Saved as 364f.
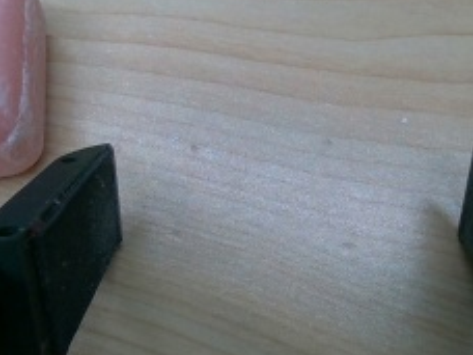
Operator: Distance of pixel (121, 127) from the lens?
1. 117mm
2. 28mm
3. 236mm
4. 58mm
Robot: 1. 117mm
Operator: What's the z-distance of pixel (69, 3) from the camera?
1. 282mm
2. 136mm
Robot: 2. 136mm
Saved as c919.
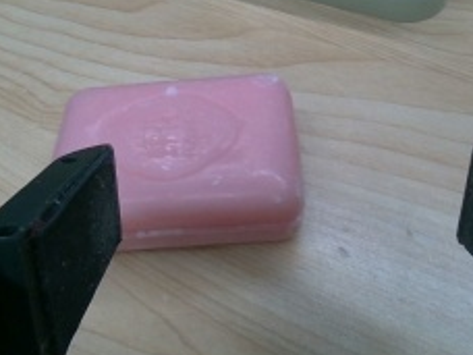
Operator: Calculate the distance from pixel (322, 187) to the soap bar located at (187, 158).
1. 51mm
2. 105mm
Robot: 1. 51mm
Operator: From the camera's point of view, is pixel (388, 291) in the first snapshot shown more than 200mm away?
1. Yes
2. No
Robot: 2. No
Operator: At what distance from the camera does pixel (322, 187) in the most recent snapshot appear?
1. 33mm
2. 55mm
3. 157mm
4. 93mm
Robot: 3. 157mm
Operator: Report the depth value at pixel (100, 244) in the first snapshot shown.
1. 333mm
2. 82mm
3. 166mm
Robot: 2. 82mm
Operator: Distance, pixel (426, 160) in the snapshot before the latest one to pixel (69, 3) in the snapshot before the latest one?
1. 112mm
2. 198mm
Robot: 1. 112mm
